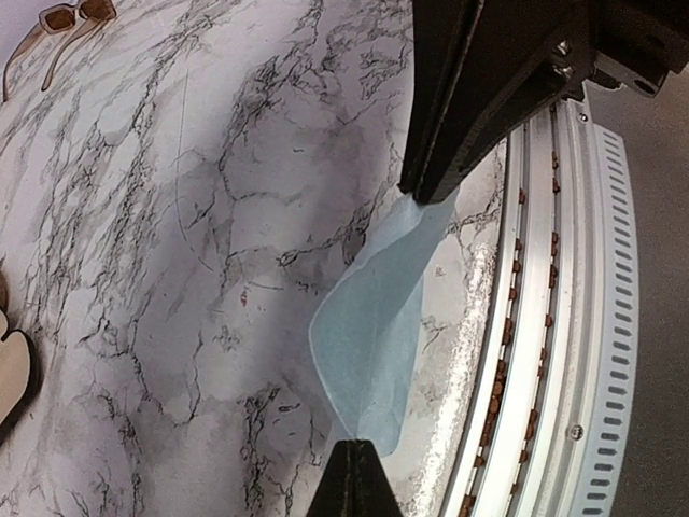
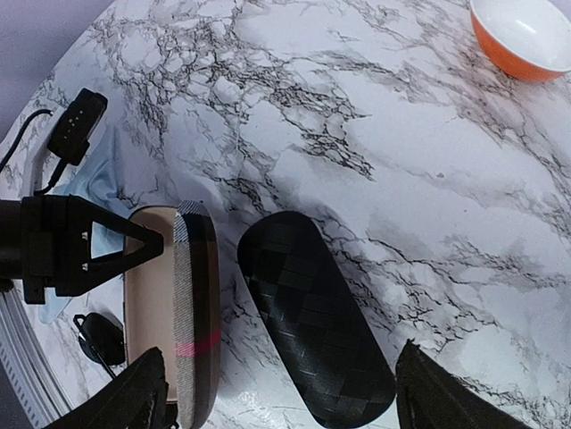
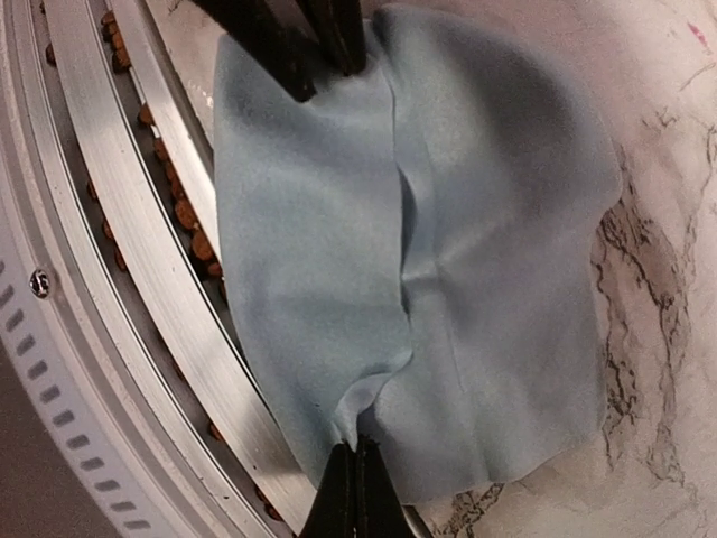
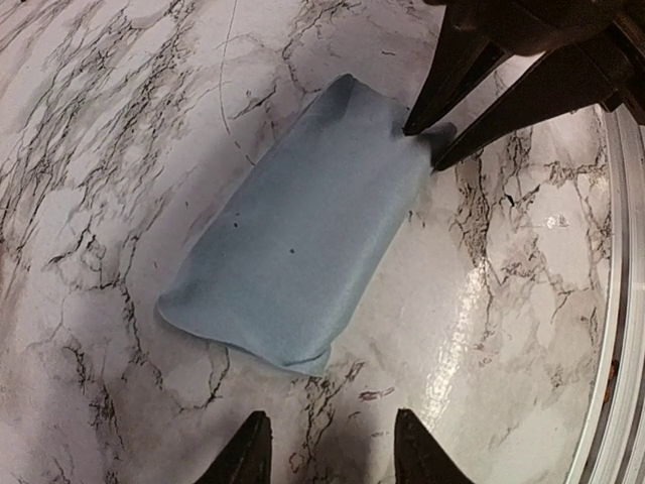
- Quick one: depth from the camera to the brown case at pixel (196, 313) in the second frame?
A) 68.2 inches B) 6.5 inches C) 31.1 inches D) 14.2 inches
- B
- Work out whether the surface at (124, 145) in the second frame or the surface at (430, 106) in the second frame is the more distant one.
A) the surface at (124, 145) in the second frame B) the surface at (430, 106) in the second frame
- A
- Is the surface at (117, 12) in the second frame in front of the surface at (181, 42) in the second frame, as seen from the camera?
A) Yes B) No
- B
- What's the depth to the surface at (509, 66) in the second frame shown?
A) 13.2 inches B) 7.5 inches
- B
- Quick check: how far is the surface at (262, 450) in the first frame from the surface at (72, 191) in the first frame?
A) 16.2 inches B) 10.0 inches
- B
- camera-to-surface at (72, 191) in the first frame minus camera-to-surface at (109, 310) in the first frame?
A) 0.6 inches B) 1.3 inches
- B
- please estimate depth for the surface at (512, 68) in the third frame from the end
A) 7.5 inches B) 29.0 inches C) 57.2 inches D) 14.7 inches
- A
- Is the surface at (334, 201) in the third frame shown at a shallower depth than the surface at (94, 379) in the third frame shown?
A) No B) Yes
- B
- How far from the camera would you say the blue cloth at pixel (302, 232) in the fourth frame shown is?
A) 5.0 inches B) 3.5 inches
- A
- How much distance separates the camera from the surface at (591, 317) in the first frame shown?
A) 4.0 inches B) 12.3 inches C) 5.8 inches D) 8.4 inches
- D
